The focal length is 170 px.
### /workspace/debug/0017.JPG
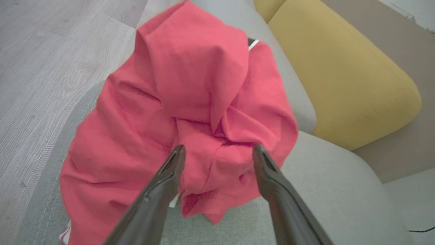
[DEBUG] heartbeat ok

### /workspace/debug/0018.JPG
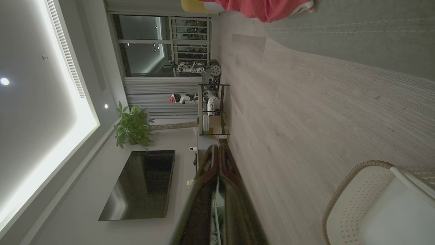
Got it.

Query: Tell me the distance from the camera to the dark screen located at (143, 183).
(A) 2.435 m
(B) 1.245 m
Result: (A) 2.435 m
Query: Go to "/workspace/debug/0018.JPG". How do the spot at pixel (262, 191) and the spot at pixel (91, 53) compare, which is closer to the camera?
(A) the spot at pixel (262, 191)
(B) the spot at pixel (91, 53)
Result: (A) the spot at pixel (262, 191)
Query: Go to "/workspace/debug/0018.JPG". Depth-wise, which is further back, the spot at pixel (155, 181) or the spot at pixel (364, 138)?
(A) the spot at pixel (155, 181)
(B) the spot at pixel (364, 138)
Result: (A) the spot at pixel (155, 181)
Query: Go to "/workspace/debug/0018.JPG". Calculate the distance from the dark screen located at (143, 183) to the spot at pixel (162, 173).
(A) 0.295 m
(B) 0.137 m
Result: (A) 0.295 m
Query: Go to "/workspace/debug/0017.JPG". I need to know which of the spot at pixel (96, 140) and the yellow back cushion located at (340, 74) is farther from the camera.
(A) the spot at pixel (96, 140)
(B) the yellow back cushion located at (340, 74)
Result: (B) the yellow back cushion located at (340, 74)
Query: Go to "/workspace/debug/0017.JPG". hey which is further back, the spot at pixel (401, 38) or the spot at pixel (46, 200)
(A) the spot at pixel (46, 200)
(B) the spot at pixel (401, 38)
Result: (B) the spot at pixel (401, 38)
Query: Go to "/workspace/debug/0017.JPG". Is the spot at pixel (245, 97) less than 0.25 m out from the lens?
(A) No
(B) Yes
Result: (B) Yes
